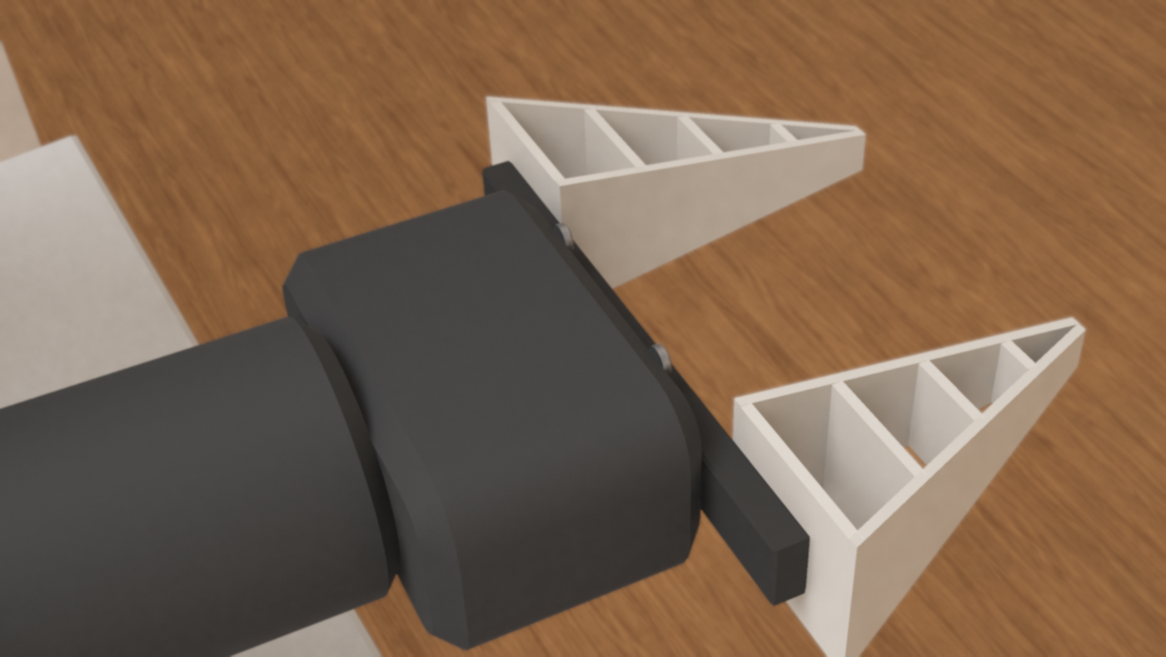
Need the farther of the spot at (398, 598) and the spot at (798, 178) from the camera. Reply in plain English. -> I think the spot at (398, 598).
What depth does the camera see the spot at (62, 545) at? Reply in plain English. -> Somewhere near 0.7 ft.
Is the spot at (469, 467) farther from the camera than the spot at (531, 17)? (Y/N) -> N.
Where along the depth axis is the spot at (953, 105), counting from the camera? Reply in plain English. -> The depth is 6.3 ft.
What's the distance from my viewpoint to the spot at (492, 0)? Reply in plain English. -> About 6.9 ft.
